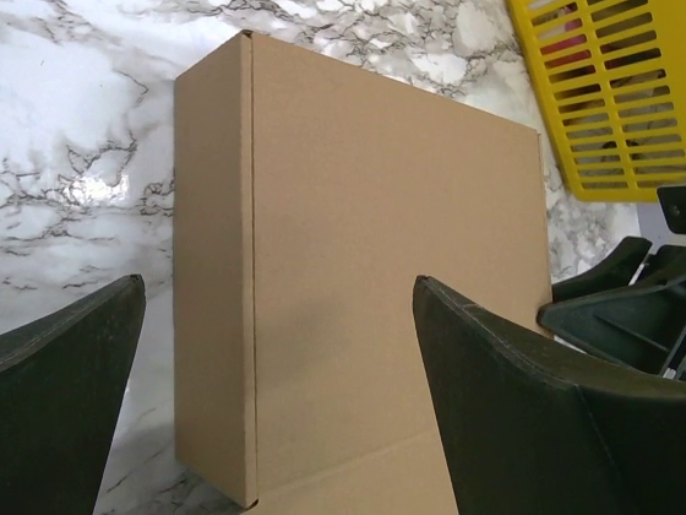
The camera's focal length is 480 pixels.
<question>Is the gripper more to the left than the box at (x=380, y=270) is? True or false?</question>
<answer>true</answer>
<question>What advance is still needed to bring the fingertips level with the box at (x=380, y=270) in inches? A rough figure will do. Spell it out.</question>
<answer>two inches</answer>
